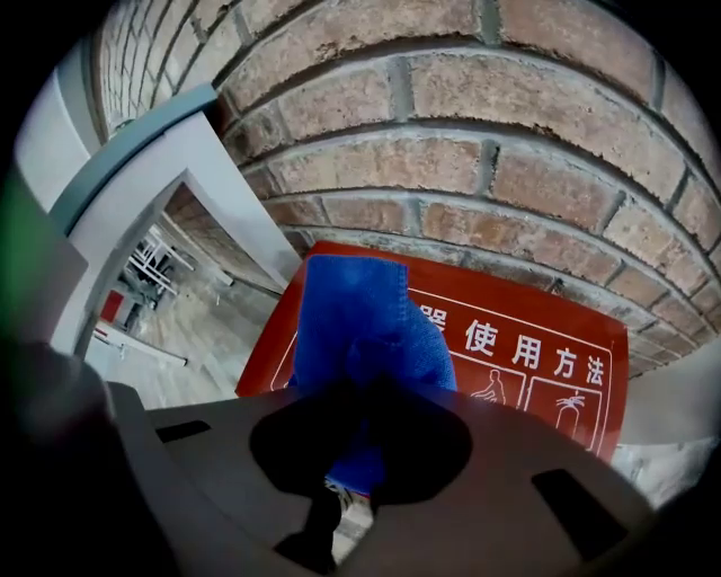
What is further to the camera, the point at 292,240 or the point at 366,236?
the point at 292,240

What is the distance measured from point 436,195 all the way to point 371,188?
6.5cm

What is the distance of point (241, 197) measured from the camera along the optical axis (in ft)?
0.57

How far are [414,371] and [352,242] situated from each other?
0.20 m

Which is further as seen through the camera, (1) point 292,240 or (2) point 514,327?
(1) point 292,240

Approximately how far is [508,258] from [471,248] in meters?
0.04

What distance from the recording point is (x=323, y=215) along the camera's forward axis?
0.22 metres

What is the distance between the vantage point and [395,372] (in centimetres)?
10.0

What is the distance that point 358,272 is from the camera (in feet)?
0.38

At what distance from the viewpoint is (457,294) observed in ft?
0.40

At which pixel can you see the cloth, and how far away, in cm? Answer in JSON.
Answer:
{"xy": [358, 321], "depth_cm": 10.9}

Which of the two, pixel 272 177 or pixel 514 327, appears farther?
pixel 272 177

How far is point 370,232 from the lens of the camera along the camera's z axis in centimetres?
21.5

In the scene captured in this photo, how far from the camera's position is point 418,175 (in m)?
0.13

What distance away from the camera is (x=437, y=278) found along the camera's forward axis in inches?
5.20

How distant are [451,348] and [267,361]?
156 mm

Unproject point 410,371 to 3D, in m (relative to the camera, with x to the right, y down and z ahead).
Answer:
(0.030, 0.053, 0.102)

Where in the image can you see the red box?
[530, 355]

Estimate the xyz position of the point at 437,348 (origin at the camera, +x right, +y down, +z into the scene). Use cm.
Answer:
(4.9, 4.0, 10.6)
